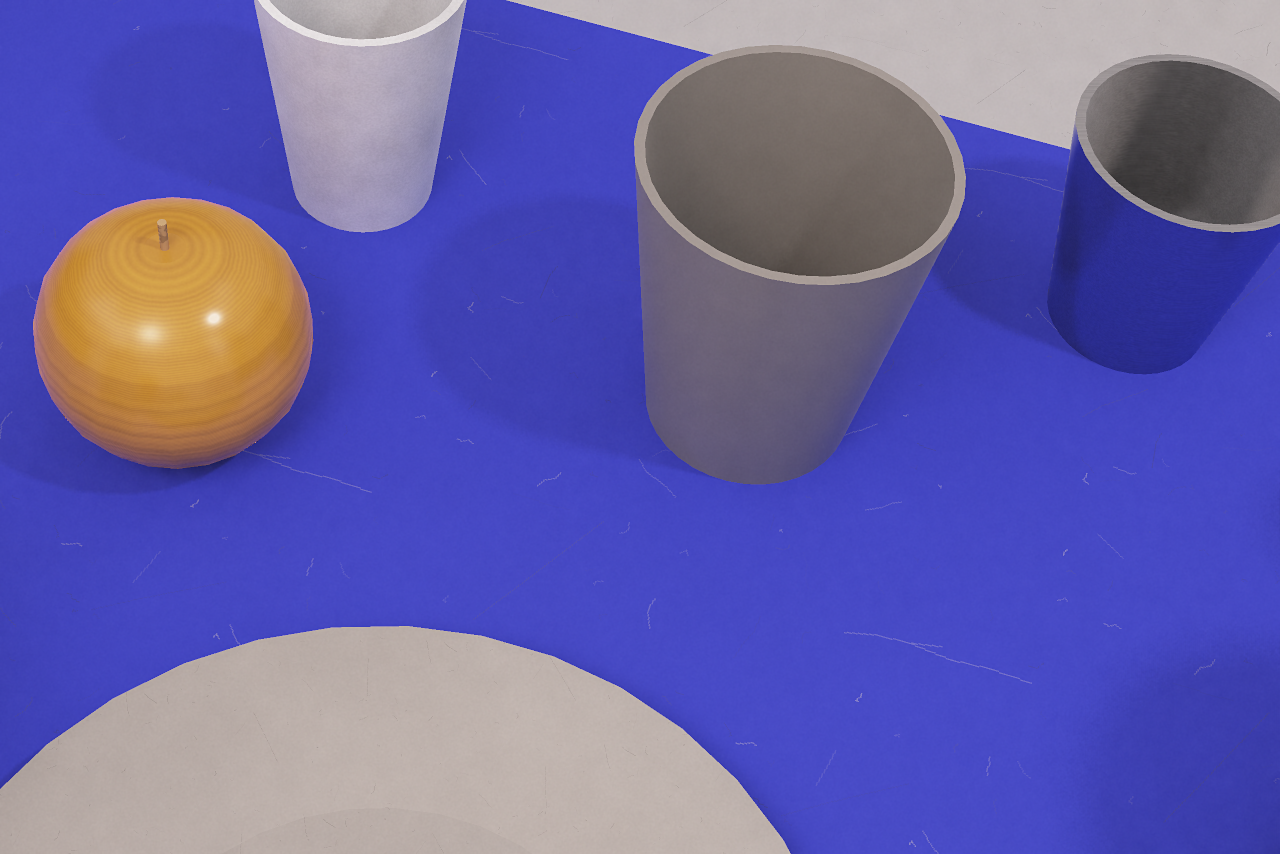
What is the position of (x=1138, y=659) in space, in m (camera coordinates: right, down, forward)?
(0.146, 0.068, 0.615)

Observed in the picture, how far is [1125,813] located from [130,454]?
0.296 metres

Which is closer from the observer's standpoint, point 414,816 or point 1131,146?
point 414,816

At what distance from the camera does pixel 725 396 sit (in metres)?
0.601

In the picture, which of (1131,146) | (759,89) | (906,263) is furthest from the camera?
(1131,146)

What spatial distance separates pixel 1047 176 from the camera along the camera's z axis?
735 millimetres

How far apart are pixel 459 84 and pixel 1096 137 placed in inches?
8.70

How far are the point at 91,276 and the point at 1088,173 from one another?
0.292m

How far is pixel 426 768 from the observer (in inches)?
22.13

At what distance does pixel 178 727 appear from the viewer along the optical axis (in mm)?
557

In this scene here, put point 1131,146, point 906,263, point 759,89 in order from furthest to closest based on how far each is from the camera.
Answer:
point 1131,146
point 759,89
point 906,263

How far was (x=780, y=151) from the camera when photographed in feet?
2.054

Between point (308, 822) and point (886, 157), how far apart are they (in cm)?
24.9

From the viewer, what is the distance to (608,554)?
0.619m

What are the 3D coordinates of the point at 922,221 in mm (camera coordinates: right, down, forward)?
(81, -59, 600)

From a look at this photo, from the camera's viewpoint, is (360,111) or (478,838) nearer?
(478,838)

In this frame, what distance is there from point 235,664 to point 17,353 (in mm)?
141

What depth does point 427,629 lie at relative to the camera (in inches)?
22.86

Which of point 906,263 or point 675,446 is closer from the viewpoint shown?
point 906,263

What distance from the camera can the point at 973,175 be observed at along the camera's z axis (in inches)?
28.80

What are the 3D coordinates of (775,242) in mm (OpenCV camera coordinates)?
(42, -57, 650)

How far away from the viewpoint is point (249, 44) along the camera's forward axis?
73.7 cm

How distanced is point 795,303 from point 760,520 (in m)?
0.099
